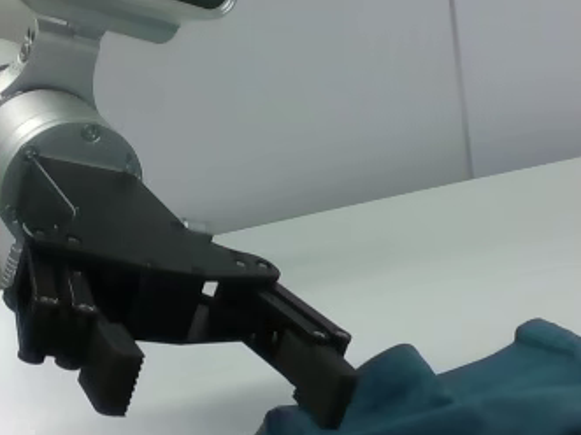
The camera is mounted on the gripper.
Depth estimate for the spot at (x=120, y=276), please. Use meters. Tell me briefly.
The camera depth at the spot at (x=120, y=276) is 0.369 m.
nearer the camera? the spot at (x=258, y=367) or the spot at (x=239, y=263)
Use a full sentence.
Looking at the spot at (x=258, y=367) and the spot at (x=239, y=263), the camera sits closer to the spot at (x=239, y=263).
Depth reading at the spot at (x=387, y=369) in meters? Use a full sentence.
The spot at (x=387, y=369) lies at roughly 0.485 m from the camera.
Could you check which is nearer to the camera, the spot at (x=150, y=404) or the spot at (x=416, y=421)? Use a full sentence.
For the spot at (x=150, y=404) versus the spot at (x=416, y=421), closer to the camera is the spot at (x=416, y=421).
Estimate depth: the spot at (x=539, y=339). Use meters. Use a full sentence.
In this image, the depth of the spot at (x=539, y=339) is roughly 0.521 m.
